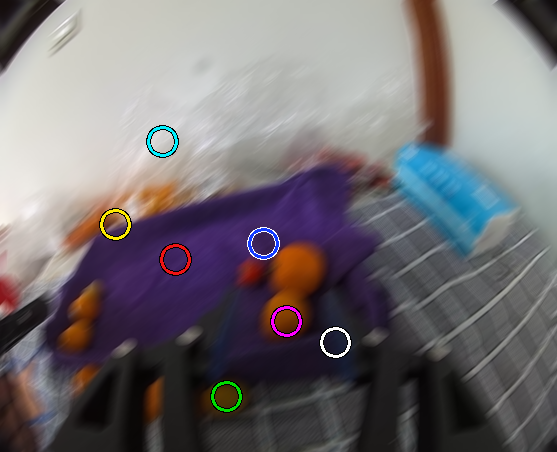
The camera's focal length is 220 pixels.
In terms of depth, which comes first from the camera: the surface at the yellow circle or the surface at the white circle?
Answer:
surface at the white circle
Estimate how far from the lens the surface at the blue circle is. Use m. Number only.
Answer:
0.231
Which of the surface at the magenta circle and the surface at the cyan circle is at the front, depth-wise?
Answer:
surface at the magenta circle
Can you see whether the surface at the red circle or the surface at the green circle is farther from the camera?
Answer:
surface at the red circle
